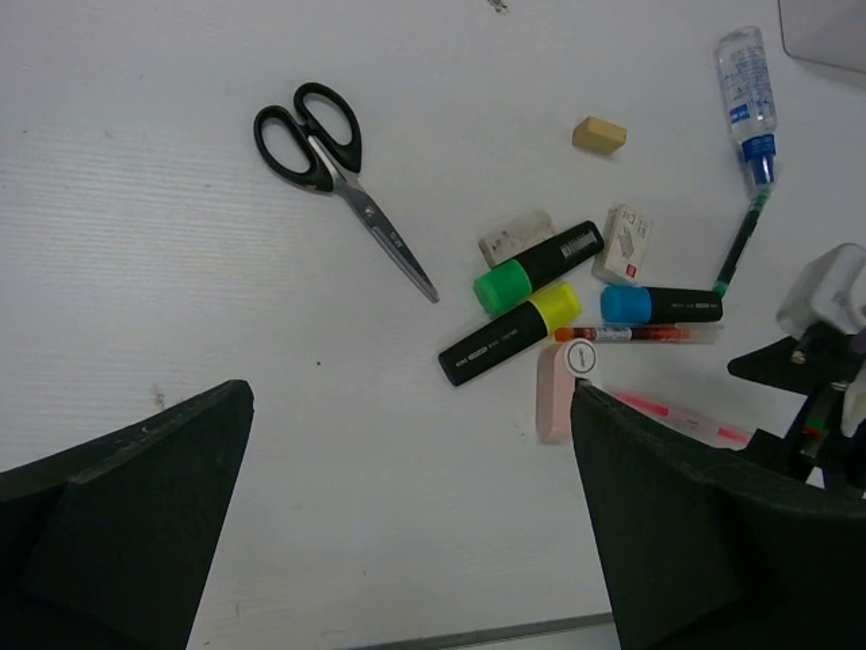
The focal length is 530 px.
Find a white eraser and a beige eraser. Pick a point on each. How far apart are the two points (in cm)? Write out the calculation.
White eraser: at (627, 230), depth: about 37.9 cm
Beige eraser: at (600, 136), depth: about 37.5 cm
Gap across the image: about 7.0 cm
Depth gap = 37.9 - 37.5 = 0.4 cm
Total distance = sqrt(gap across the image^2 + depth gap^2) = sqrt(7.0^2 + 0.4^2) = 7.0 cm
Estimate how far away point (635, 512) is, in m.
0.102
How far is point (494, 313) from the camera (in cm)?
34.7
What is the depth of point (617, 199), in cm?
39.8
